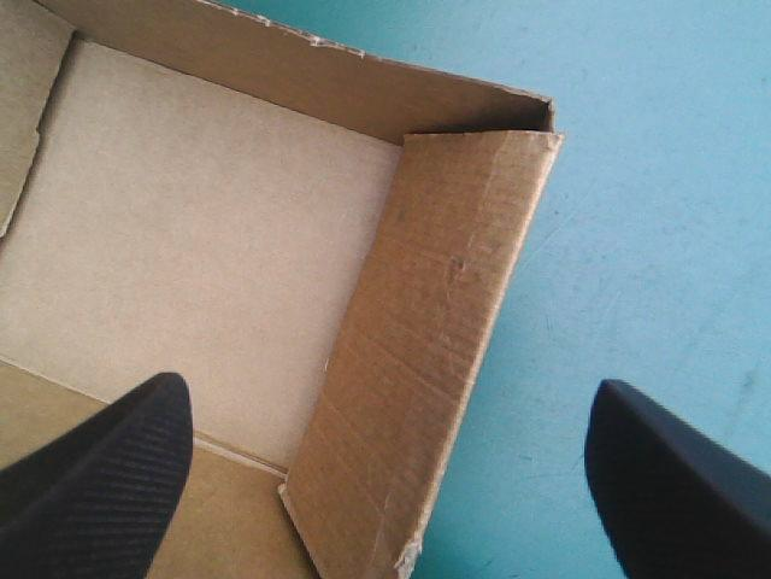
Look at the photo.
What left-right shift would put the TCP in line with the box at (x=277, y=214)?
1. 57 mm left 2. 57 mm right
1. 57 mm left
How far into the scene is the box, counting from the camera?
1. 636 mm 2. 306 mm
2. 306 mm
